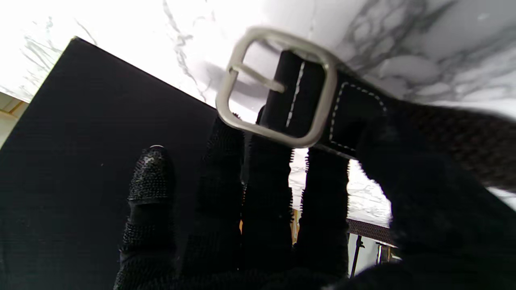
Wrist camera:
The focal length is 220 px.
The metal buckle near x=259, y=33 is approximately 4.5 cm in width.
